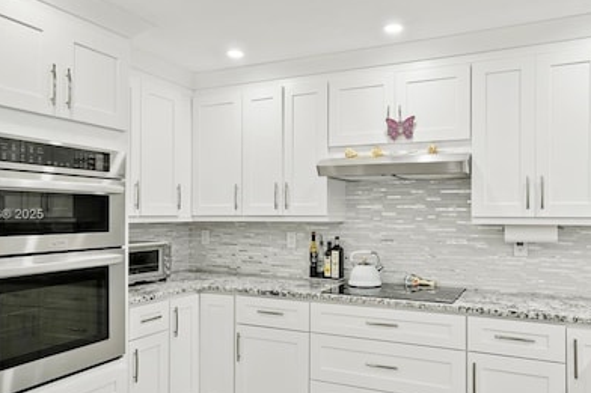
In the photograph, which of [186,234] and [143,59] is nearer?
[143,59]

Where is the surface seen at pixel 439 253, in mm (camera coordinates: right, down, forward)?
(967, 385, 3158)

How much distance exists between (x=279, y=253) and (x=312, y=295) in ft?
2.96

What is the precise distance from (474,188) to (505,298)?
661mm

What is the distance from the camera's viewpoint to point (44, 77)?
232 centimetres

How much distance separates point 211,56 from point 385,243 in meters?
1.75

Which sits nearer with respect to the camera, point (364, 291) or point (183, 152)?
point (364, 291)

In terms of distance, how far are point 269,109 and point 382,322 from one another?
66.5 inches

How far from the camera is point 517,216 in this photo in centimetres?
268

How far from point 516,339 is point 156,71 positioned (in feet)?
9.29

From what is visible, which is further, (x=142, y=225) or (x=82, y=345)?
(x=142, y=225)

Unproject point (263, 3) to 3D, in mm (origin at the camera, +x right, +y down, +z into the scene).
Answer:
(-158, -987, 2551)

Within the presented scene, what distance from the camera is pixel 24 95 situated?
2225 millimetres

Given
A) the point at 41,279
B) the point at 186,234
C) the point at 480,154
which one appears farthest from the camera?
the point at 186,234

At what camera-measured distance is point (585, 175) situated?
2.51 meters

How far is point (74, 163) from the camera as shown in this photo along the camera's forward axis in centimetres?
242

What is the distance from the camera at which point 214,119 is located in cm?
370

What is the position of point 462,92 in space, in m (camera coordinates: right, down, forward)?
(1.00, -0.62, 2.84)

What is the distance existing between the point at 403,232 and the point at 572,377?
1.38m

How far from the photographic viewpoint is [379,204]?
11.2ft

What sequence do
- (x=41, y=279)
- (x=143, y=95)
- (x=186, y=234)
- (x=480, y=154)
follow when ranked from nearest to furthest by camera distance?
(x=41, y=279)
(x=480, y=154)
(x=143, y=95)
(x=186, y=234)

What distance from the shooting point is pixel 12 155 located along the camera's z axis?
2.15m

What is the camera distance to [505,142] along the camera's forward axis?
2.72 metres
